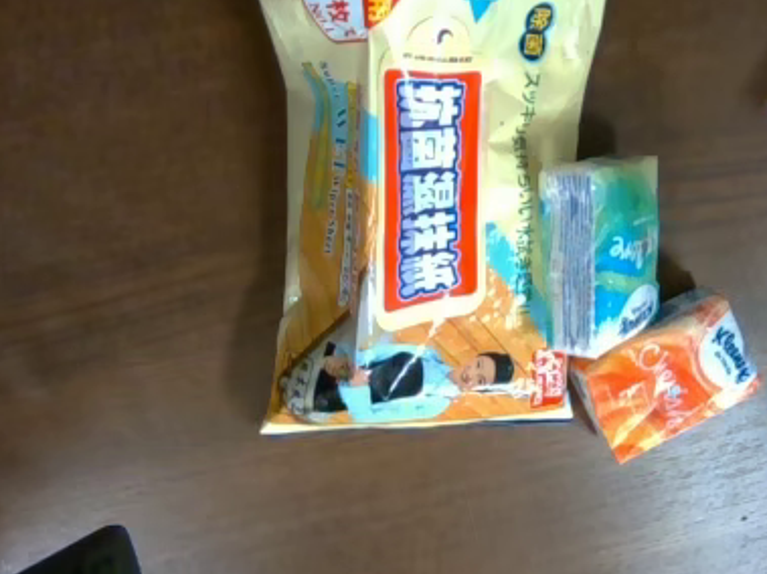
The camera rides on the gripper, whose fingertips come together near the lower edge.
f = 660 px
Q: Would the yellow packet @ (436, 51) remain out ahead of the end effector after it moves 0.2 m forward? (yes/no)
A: no
